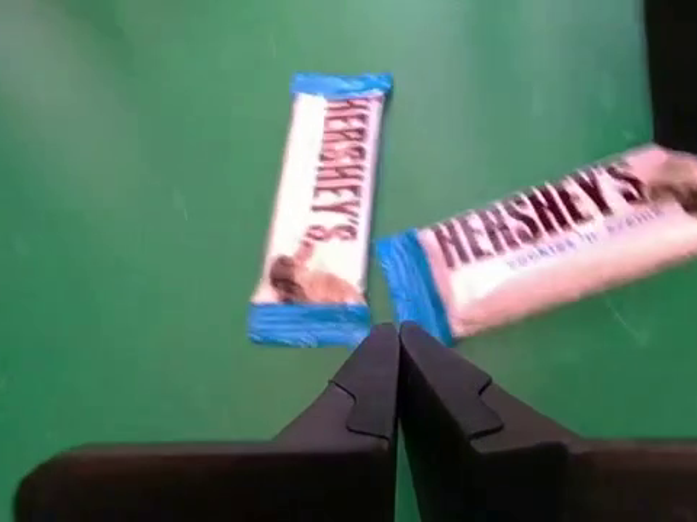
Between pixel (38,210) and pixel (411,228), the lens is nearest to pixel (411,228).
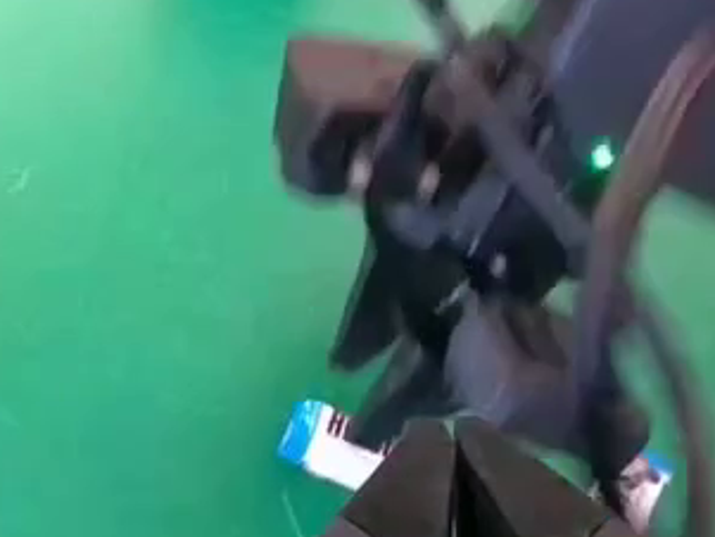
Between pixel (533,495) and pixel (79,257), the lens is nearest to pixel (533,495).
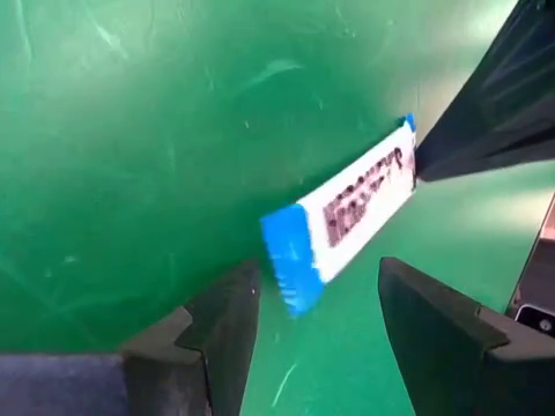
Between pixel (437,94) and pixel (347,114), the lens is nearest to pixel (347,114).
